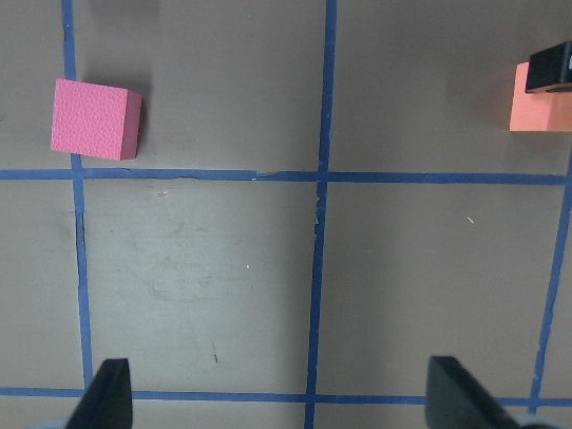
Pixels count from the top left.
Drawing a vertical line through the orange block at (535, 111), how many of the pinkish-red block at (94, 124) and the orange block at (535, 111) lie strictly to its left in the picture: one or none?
one
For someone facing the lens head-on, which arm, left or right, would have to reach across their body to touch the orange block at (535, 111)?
right
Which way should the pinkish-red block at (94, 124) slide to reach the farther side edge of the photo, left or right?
right
